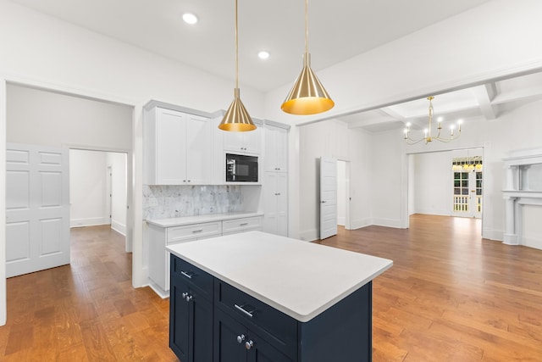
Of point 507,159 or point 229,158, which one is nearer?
point 229,158

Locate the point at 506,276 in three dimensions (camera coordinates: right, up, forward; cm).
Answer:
(341, -138, 361)

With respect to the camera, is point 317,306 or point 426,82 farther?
point 426,82

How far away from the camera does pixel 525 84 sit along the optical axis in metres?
4.39

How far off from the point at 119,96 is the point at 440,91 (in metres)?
3.71

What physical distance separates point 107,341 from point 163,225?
1151 mm

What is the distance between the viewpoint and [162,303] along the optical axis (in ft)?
9.23

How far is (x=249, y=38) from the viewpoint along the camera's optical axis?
3.02 metres

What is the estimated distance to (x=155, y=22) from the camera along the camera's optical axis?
271cm

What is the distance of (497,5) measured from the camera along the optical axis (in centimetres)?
233

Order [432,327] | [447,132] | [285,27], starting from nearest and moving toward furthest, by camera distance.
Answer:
[432,327] < [285,27] < [447,132]

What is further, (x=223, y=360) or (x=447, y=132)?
(x=447, y=132)

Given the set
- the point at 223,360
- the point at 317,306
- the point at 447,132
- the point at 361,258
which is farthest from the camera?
the point at 447,132

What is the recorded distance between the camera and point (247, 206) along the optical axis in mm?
4219

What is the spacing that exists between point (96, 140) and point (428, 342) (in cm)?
561

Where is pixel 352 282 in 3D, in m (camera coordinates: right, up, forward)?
(0.40, -0.50, 1.22)

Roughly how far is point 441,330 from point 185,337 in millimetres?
2272

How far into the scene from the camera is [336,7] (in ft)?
8.20

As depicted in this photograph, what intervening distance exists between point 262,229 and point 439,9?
342 cm

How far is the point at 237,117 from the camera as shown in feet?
6.08

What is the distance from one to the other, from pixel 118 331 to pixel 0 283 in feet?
4.05

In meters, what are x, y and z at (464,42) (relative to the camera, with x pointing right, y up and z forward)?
(1.95, 1.39, 2.51)

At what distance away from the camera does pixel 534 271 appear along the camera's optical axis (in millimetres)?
3816
